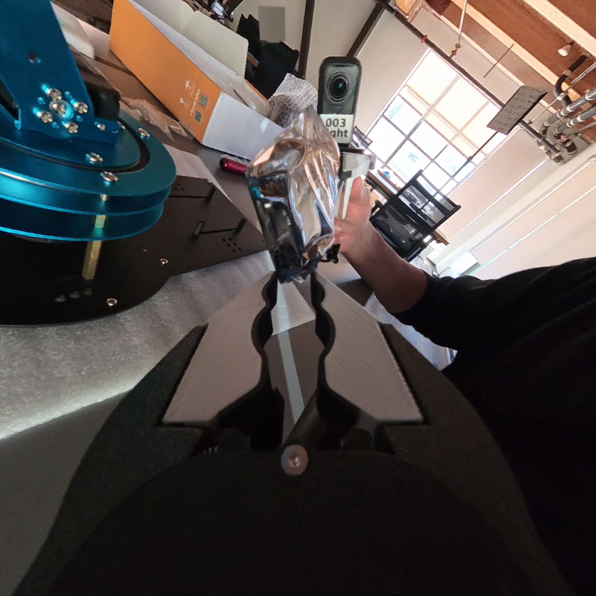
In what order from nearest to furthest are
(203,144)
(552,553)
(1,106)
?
(1,106)
(552,553)
(203,144)

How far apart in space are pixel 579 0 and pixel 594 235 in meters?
2.84

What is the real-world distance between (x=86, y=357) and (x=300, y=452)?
0.14m

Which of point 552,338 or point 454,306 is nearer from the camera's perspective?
point 552,338

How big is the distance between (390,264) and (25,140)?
400 mm

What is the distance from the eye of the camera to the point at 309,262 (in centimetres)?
12.3

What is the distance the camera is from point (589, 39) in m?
2.93

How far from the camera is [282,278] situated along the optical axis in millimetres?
134

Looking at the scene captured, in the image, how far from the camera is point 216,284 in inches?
8.95

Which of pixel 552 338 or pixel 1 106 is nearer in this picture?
pixel 1 106

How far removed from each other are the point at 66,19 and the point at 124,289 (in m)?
0.56

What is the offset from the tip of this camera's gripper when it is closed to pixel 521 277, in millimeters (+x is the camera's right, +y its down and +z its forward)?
(317, -15, 202)

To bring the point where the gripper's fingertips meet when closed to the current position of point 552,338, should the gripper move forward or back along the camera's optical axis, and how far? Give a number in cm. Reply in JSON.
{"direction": "forward", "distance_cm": 10.9}

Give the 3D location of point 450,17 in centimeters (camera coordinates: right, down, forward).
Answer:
(271.1, -496.7, 443.4)

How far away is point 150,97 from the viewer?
1.427 feet

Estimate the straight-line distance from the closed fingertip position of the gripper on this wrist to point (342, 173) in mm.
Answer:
96

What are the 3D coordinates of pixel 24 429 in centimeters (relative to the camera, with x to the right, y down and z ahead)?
(-11.8, 5.7, 10.8)

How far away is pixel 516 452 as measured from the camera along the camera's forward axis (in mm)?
213

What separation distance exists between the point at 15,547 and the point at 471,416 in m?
0.16

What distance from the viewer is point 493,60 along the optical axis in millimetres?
4443

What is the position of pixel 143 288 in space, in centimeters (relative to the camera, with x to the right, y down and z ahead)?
(-10.7, -0.6, 17.3)

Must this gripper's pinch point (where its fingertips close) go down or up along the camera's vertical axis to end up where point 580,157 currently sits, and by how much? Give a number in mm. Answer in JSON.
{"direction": "up", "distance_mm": 2316}

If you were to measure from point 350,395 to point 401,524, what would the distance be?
0.094 ft

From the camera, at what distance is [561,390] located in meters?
0.22

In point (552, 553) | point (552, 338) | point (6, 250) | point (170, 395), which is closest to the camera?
point (170, 395)

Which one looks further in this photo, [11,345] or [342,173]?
[342,173]

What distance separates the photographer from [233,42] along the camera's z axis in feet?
2.24
